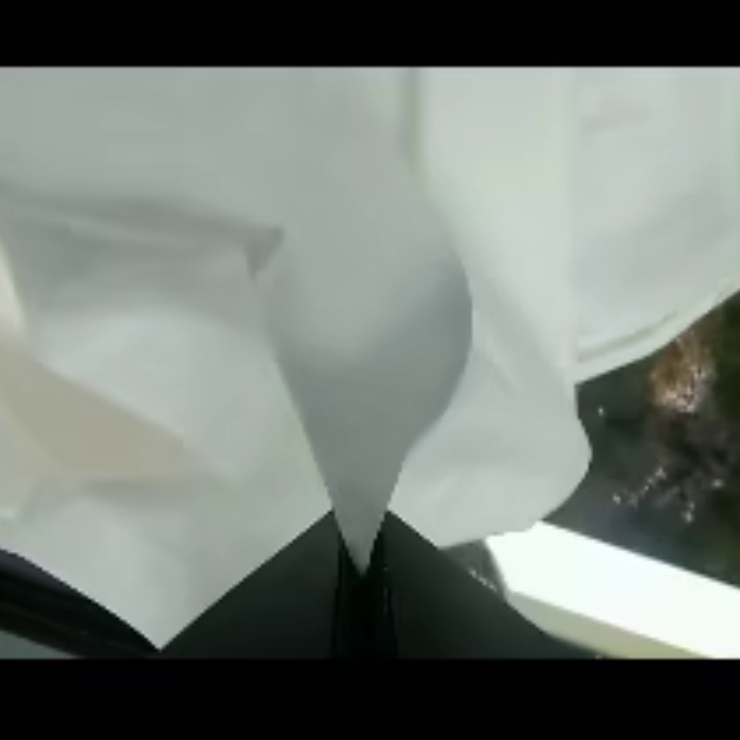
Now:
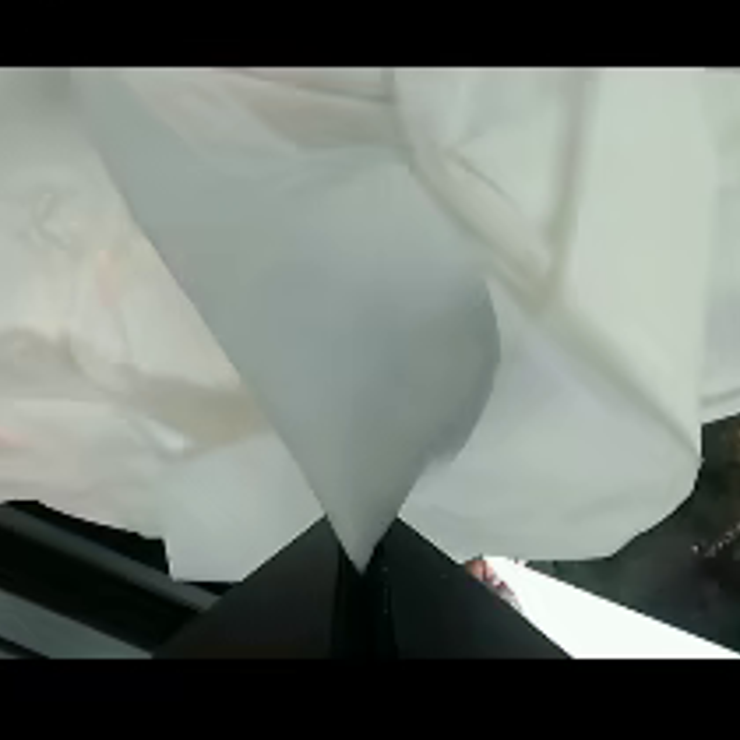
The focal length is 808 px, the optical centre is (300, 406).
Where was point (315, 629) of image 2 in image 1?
on the gripper
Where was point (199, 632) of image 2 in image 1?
on the gripper
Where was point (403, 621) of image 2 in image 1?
on the gripper
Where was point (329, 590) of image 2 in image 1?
on the gripper
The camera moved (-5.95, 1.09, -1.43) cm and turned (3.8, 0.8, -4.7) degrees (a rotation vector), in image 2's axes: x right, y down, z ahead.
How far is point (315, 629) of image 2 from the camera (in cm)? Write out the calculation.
In image 1: it moves with the camera, so can't triangulate
Estimated depth ≈ 11.2 cm
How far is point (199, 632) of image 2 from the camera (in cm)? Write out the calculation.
In image 1: it moves with the camera, so can't triangulate
Estimated depth ≈ 11.1 cm
